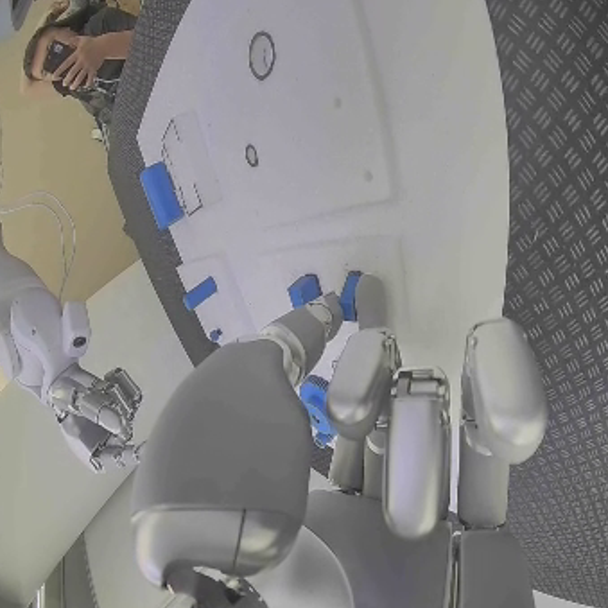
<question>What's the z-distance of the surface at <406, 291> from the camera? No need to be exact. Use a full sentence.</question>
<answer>The z-distance from the camera to the surface at <406, 291> is 12 cm.</answer>
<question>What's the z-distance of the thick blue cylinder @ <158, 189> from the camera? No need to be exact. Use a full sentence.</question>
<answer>The z-distance from the camera to the thick blue cylinder @ <158, 189> is 25 cm.</answer>
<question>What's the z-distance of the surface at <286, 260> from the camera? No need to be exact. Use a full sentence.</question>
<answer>The z-distance from the camera to the surface at <286, 260> is 18 cm.</answer>
